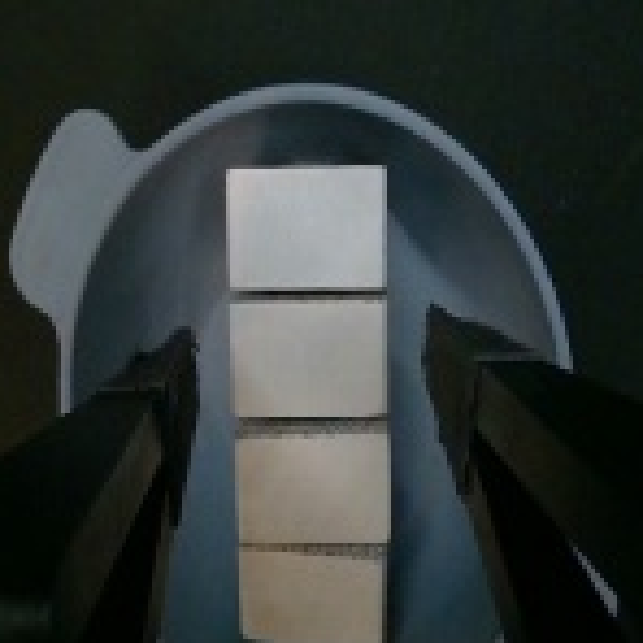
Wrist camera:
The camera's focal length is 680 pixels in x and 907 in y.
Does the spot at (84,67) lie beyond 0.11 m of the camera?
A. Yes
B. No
A
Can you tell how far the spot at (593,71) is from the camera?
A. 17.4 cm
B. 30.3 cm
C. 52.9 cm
A
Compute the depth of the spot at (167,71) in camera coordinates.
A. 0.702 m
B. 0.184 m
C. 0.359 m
B
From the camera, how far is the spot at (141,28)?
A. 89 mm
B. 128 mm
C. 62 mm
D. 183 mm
D
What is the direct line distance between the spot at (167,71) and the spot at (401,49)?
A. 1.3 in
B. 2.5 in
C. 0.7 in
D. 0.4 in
B
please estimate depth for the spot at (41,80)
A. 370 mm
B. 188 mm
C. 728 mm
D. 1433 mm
B
